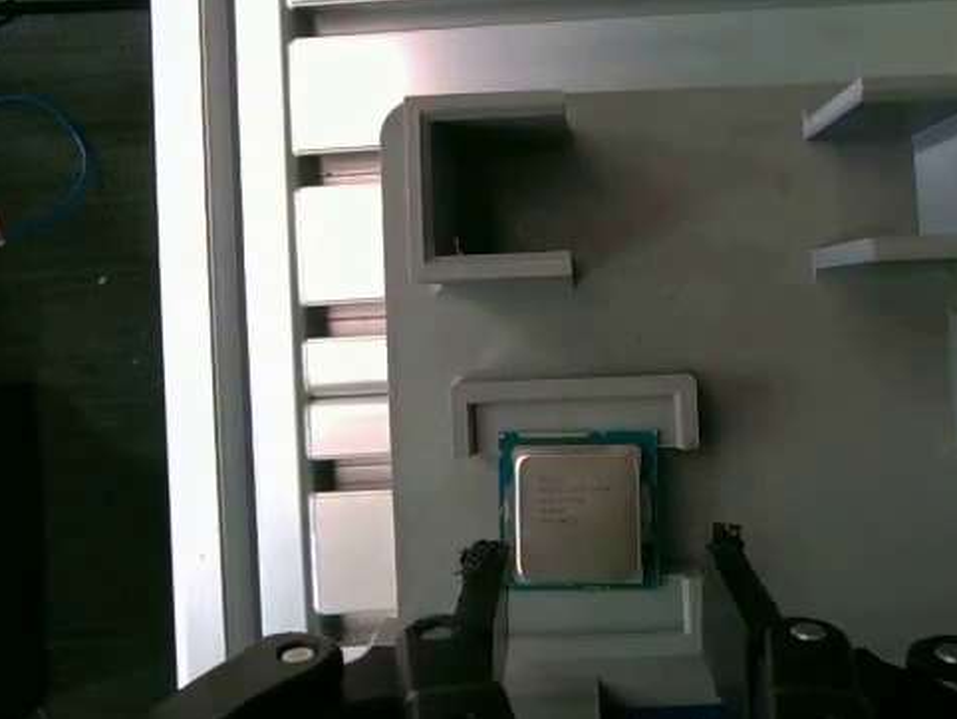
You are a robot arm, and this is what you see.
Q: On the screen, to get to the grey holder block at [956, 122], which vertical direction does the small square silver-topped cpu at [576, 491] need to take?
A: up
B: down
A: A
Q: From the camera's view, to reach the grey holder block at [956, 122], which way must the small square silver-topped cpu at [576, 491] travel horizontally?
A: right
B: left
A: A
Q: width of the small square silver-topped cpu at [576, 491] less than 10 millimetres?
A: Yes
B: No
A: B
